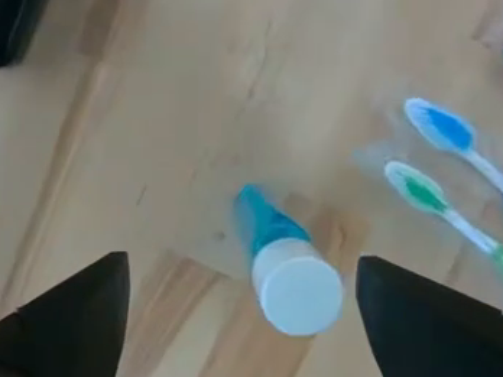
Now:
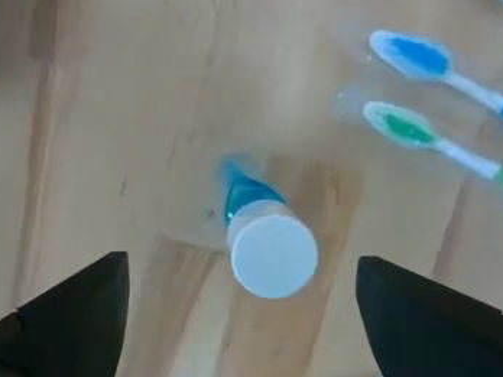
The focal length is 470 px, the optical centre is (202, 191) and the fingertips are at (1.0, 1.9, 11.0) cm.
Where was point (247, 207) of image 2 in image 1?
[280, 242]
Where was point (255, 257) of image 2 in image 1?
[286, 295]
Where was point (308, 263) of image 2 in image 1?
[332, 308]
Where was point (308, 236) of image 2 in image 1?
[337, 282]
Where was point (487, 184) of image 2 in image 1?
[483, 257]
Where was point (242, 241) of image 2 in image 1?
[276, 277]
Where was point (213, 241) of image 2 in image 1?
[219, 264]
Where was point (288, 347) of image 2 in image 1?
out of view
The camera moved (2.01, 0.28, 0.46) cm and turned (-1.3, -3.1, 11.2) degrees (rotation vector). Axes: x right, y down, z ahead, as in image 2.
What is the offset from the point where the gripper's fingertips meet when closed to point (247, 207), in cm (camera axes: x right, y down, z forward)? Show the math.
In image 1: (280, 242)
Lens distortion: small
Corrected for the turn = (280, 242) rotated by (1.3, 3.1, -11.2) degrees = (314, 213)
Disparity in x = 314 − 247 = 67 px
Pixels from centre = 314 − 202 = 112 px
Depth = (focal length × move right − pixels from centre × move ahead) / disparity = (470 × 2.01 − 112 × 0.46) / 67 = (944.7 − 51.52) / 67 = 893.18 / 67 = 13.3 cm
Right of the camera = (x − centre x) × depth / focal length = (247 − 202) × 13.3 / 470 = 1.3 cm
Down from the camera = (y − centre y) × depth / focal length = (207 − 191) × 13.3 / 470 = 0.5 cm
From the fingertips = (right, down, depth) − fingertips = (1.3, 0.5, 13.3) − (1.0, 1.9, 11.0) = (0.3, -1.4, 2.3) cm
Between the fingers? no
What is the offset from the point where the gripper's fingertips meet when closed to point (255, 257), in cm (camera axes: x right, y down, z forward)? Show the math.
In image 1: (286, 295)
Lens distortion: small
Corrected for the turn = (286, 295) rotated by (1.3, 3.1, -11.2) degrees = (330, 264)
Disparity in x = 330 − 255 = 75 px
Pixels from centre = 330 − 202 = 128 px
Depth = (focal length × move right − pixels from centre × move ahead) / disparity = (470 × 2.01 − 128 × 0.46) / 75 = (944.7 − 58.88) / 75 = 885.82 / 75 = 11.8 cm
Right of the camera = (x − centre x) × depth / focal length = (255 − 202) × 11.8 / 470 = 1.3 cm
Down from the camera = (y − centre y) × depth / focal length = (257 − 191) × 11.8 / 470 = 1.7 cm
From the fingertips = (right, down, depth) − fingertips = (1.3, 1.7, 11.8) − (1.0, 1.9, 11.0) = (0.3, -0.2, 0.8) cm
Between the fingers? maybe
